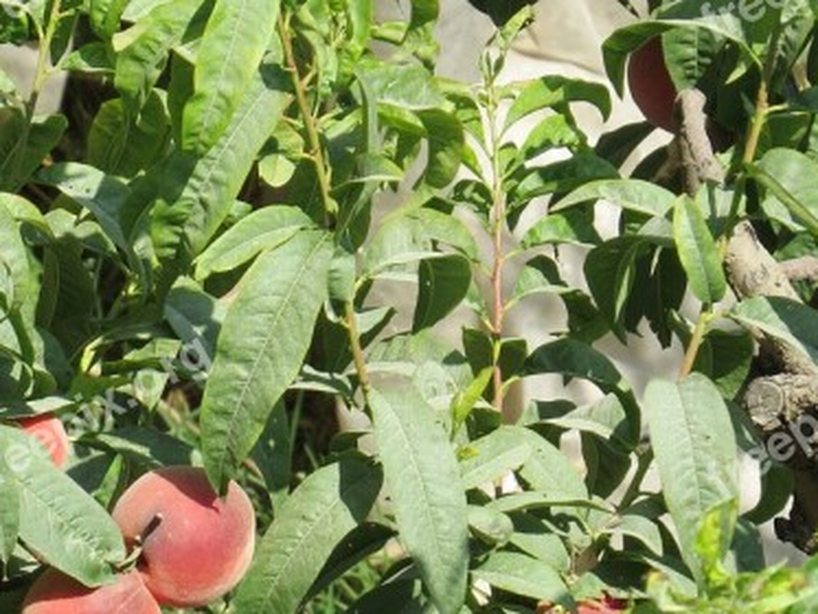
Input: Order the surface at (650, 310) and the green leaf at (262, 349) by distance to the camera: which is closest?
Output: the green leaf at (262, 349)
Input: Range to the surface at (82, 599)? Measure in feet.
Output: 4.7 ft
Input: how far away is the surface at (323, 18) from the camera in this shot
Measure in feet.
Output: 4.4 ft
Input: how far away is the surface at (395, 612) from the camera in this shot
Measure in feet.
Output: 4.9 ft
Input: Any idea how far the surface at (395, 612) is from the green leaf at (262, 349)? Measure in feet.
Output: 0.6 ft
